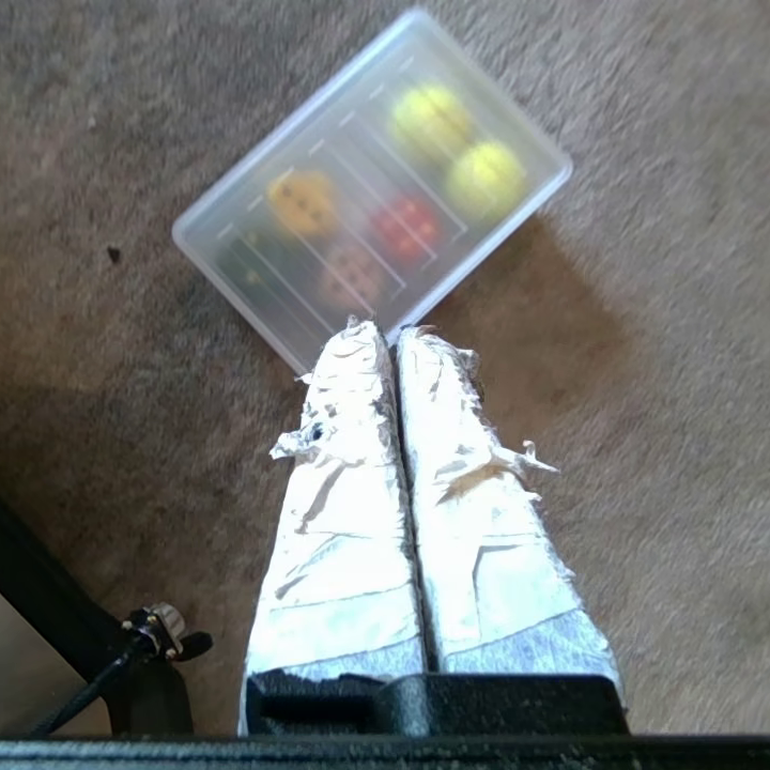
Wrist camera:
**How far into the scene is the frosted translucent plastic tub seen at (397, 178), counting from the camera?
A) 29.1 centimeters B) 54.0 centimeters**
B)

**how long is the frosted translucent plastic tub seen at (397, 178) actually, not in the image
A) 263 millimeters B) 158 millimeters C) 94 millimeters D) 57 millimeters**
A)

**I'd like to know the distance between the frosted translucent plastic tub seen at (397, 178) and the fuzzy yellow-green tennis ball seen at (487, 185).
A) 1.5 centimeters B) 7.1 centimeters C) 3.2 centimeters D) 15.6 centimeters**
B)

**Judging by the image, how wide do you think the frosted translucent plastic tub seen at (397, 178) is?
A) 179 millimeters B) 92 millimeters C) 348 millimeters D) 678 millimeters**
A)

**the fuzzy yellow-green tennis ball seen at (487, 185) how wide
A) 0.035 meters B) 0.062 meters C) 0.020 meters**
B)

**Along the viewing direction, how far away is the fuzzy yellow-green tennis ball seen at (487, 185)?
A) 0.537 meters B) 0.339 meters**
A)

